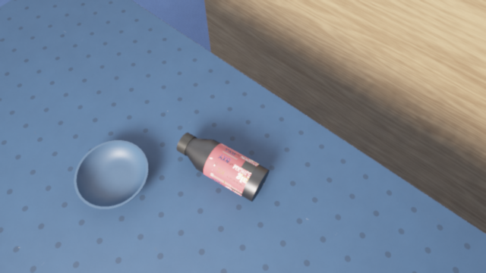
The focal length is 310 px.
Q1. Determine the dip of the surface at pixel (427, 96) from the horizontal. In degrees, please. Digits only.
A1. 90

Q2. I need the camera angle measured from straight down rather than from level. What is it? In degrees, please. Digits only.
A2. 27

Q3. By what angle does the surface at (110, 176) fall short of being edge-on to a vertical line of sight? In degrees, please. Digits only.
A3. 90

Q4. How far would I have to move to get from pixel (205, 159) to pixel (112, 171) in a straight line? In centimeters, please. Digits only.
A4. 14.0

